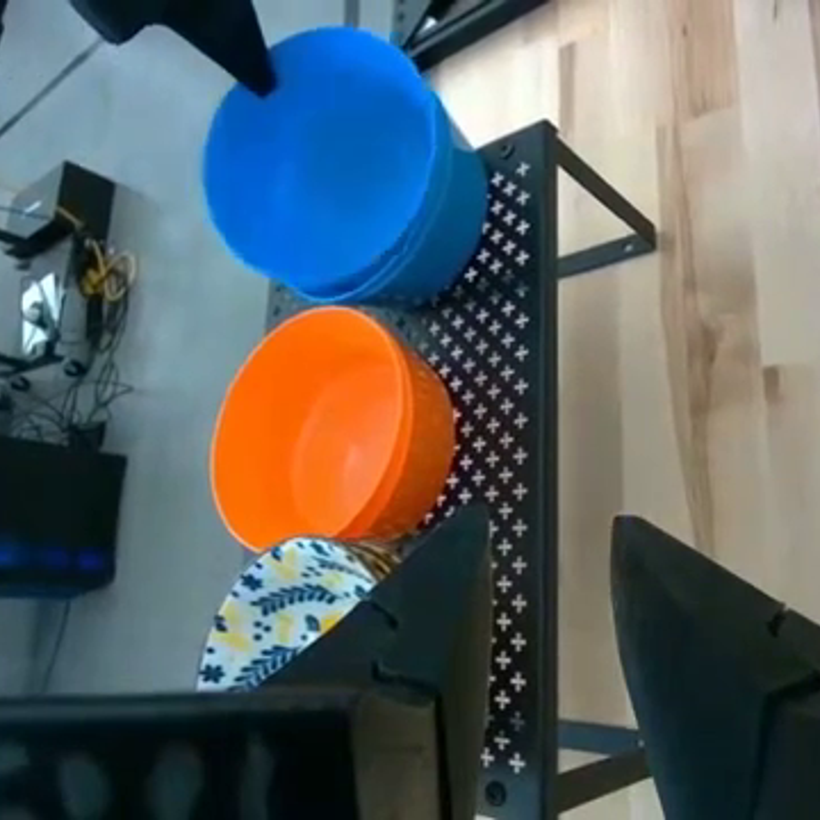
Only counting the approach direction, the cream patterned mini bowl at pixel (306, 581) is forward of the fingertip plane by 7 in.
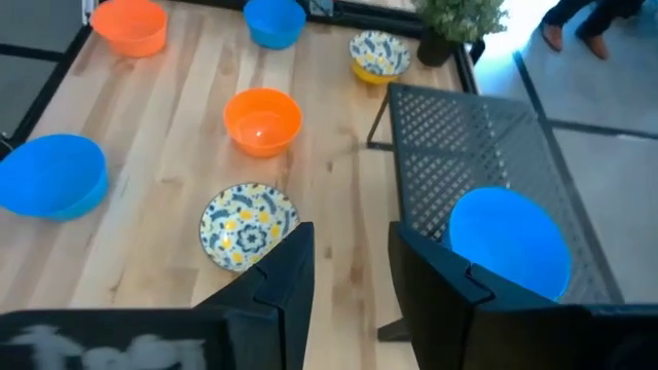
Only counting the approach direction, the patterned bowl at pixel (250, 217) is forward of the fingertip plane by 13 in.
